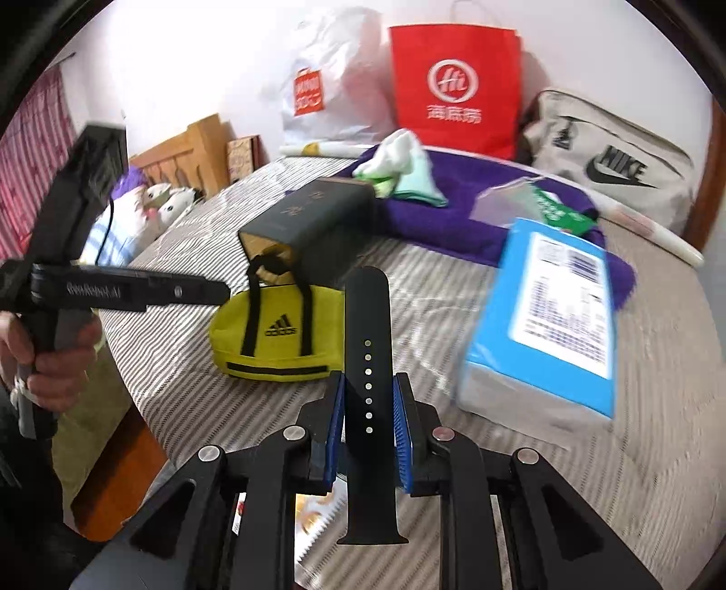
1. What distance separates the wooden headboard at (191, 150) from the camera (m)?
0.82 metres
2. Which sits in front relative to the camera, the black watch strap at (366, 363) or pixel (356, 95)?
the black watch strap at (366, 363)
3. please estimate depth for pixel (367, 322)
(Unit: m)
0.13 metres
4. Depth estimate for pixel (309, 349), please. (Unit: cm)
19 centimetres
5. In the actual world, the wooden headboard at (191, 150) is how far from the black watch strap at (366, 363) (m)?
1.20 metres
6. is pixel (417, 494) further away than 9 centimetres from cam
no
